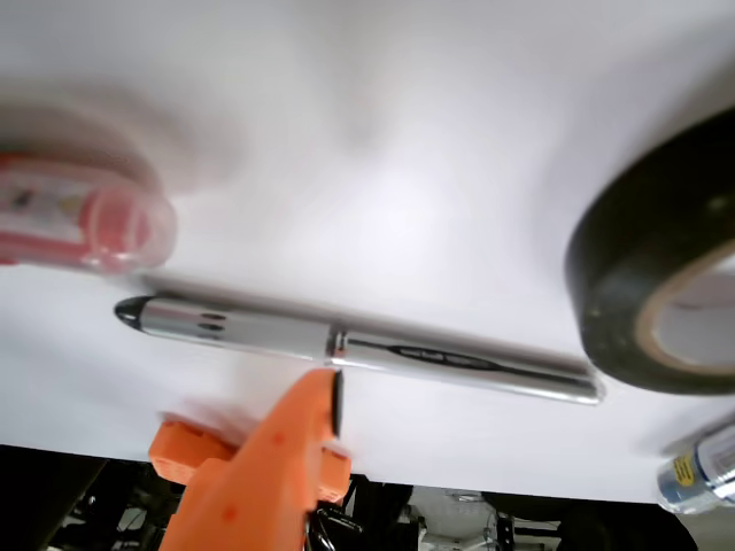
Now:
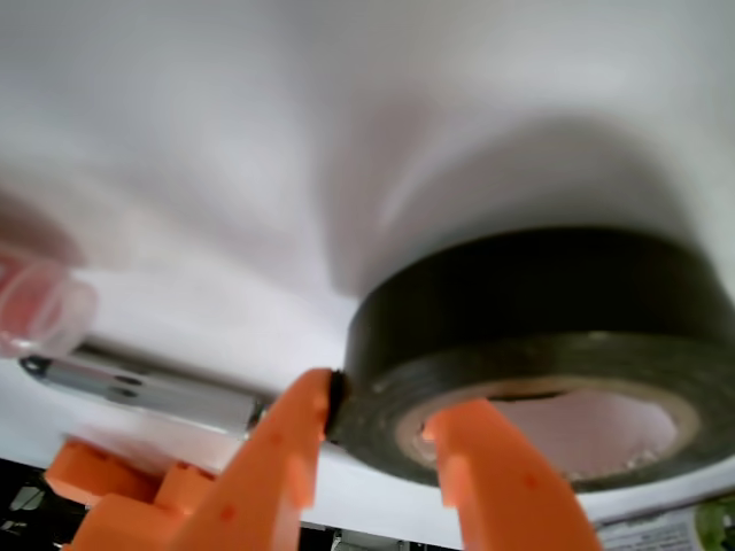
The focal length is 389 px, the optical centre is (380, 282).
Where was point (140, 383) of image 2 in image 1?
[225, 318]
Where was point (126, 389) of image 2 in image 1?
[213, 324]
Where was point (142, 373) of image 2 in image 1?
[225, 310]
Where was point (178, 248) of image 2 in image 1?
[242, 148]
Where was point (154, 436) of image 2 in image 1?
[242, 397]
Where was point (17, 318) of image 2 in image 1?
[111, 232]
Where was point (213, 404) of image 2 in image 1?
[293, 332]
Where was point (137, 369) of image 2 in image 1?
[219, 307]
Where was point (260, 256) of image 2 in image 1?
[319, 138]
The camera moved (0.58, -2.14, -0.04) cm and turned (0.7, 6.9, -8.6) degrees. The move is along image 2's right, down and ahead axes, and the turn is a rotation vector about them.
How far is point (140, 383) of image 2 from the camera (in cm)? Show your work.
Match in image 1: (225, 318)
Lens distortion: small
Without the rotation = (225, 318) rotated by (-0.7, -6.9, 8.6) degrees = (163, 296)
Shift in y = 296 - 383 = -87 px
Pixels from centre = 296 - 282 = 14 px
Depth = (focal length * move down - pixels from centre * move ahead) / shift = (389 * (-2.14) - 14 * (-0.04)) / (-87) = (-832.46 - (-0.56)) / (-87) = -831.9 / (-87) = 9.6 cm
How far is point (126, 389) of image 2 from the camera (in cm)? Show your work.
Match in image 1: (213, 324)
Lens distortion: small
Without the rotation = (213, 324) rotated by (-0.7, -6.9, 8.6) degrees = (149, 301)
Shift in y = 301 - 389 = -88 px
Pixels from centre = 301 - 282 = 19 px
Depth = (focal length * move down - pixels from centre * move ahead) / shift = (389 * (-2.14) - 19 * (-0.04)) / (-88) = (-832.46 - (-0.76)) / (-88) = -831.7 / (-88) = 9.5 cm
